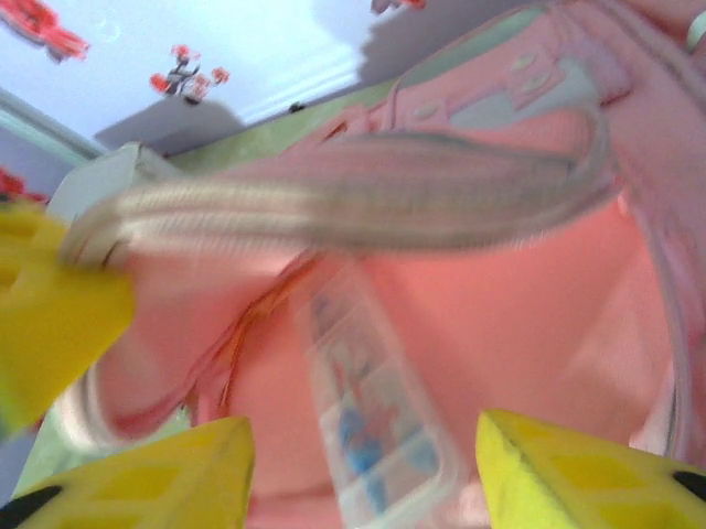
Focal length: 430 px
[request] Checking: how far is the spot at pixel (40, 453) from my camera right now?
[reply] 21.6 inches
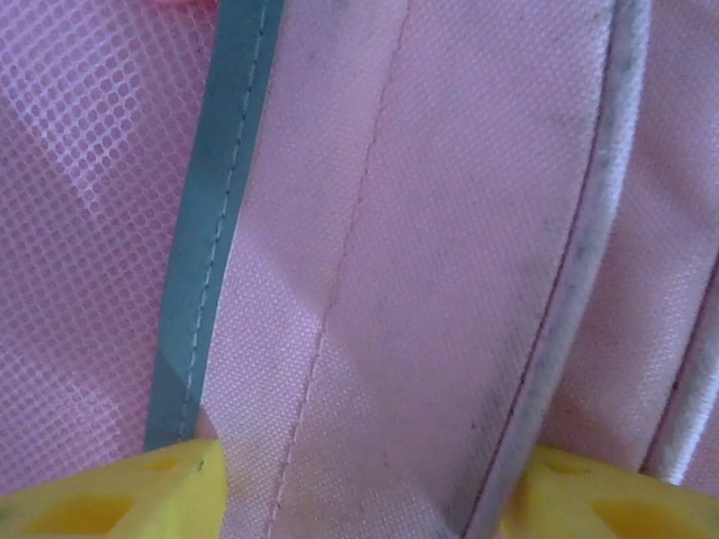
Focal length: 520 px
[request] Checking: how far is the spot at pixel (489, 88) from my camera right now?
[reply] 3.4 inches
